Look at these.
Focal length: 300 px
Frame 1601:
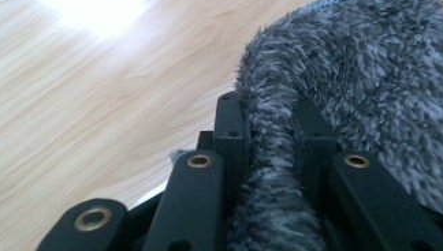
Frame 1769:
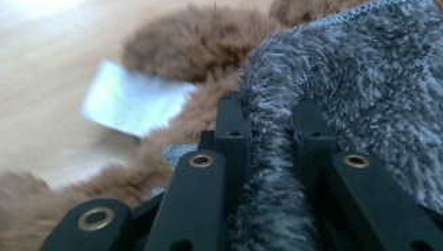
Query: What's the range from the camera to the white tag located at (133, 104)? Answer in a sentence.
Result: From where the picture was taken, the white tag located at (133, 104) is about 20.2 cm away.
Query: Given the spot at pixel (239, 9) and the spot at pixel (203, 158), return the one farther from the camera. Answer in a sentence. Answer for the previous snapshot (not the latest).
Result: Comparing how far the spot at pixel (239, 9) and the spot at pixel (203, 158) are from the camera, the farther is the spot at pixel (239, 9).
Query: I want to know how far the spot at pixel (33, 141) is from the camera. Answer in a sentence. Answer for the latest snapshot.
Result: From where the picture was taken, the spot at pixel (33, 141) is about 19.1 cm away.
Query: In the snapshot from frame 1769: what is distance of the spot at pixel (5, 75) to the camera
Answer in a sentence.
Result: Relative to the camera, the spot at pixel (5, 75) sits at a depth of 20.6 cm.
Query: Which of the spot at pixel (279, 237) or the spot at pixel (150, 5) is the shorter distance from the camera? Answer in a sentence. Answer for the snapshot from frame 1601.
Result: Of the spot at pixel (279, 237) and the spot at pixel (150, 5), the shallower in depth is the spot at pixel (279, 237).
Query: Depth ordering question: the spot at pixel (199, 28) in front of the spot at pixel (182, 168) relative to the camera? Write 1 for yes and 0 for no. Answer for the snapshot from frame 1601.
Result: 0
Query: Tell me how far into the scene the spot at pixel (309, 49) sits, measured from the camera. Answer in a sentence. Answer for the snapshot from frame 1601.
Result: The camera is separated from the spot at pixel (309, 49) by 13.0 cm.
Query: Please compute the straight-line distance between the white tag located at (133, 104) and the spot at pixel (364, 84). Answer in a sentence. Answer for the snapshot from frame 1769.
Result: Between the white tag located at (133, 104) and the spot at pixel (364, 84), the distance is 14.6 cm.
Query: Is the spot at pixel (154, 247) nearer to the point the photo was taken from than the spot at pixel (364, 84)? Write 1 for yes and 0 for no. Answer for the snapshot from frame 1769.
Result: 1
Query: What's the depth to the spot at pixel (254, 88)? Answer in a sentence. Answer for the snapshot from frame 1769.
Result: Seen from the camera, the spot at pixel (254, 88) lies at a depth of 10.6 cm.
